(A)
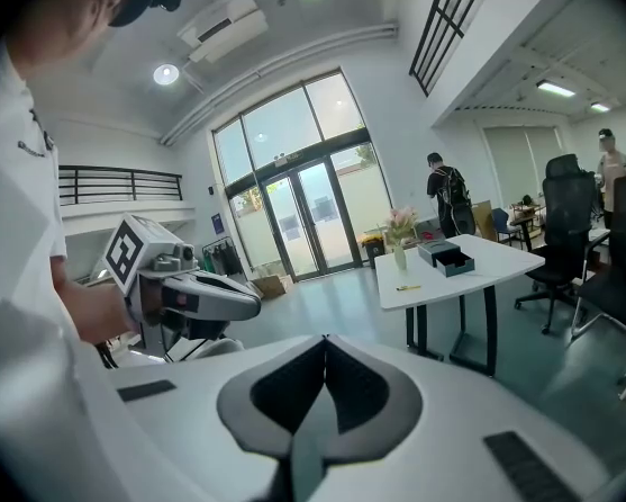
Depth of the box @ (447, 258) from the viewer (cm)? ~65 centimetres
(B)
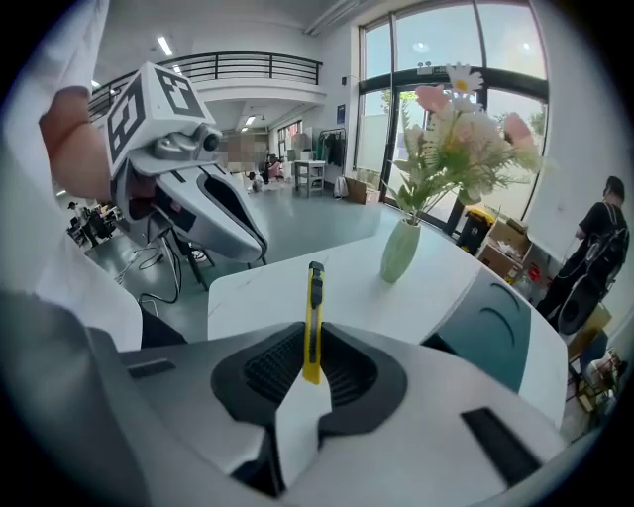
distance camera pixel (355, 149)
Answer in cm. ~315 centimetres
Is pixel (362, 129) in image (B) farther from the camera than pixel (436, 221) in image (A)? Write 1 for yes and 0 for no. 1
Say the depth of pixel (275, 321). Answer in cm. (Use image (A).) ~239 centimetres
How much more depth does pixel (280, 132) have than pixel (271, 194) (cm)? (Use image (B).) ~96 centimetres
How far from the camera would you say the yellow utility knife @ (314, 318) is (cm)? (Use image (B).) ~11 centimetres
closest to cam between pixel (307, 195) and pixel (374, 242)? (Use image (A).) pixel (374, 242)
